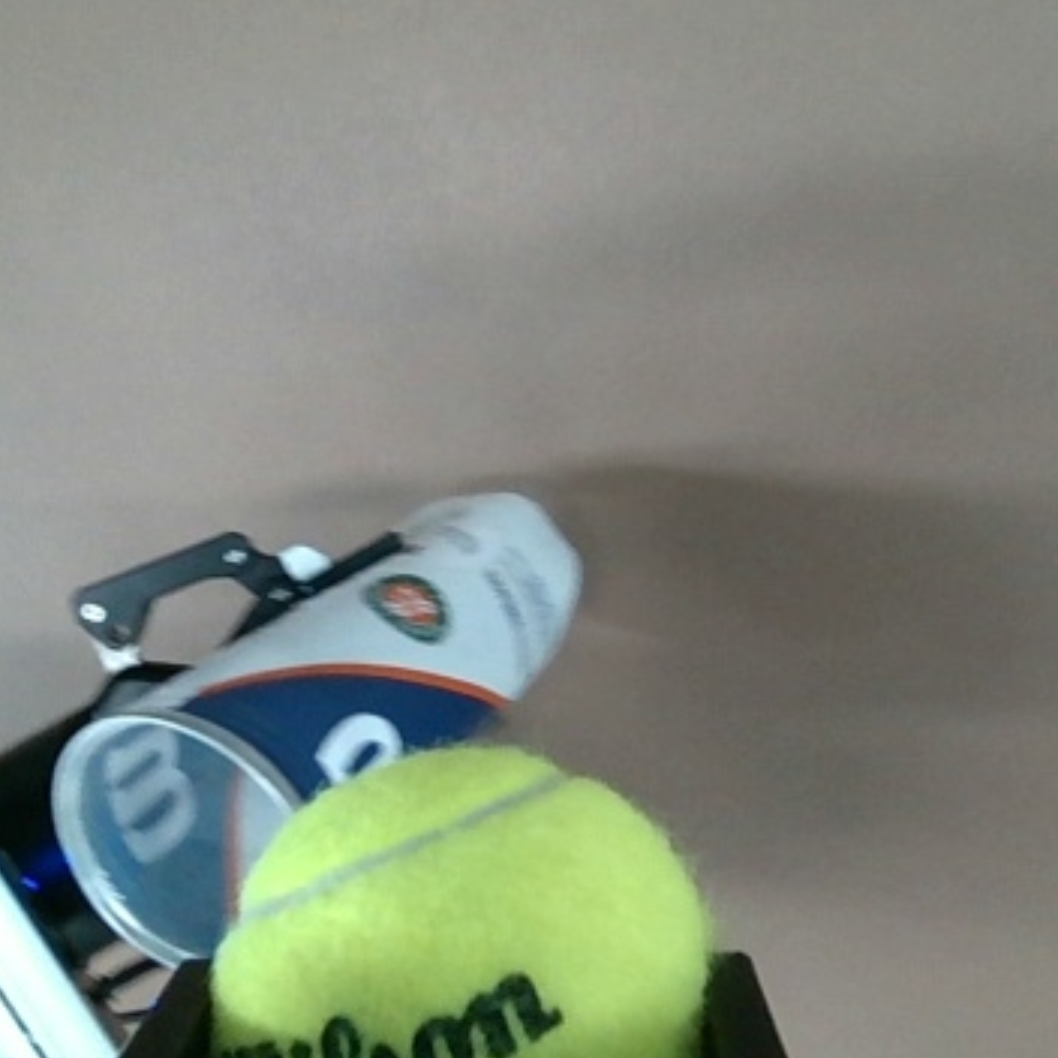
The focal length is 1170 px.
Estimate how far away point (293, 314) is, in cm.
50.4
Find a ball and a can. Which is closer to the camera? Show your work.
Ball: pixel (464, 951), depth ≈ 13.0 cm
Can: pixel (404, 656), depth ≈ 28.4 cm
Depths: 13.0 < 28.4
Answer: ball
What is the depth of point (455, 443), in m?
0.49
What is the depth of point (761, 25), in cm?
37.8
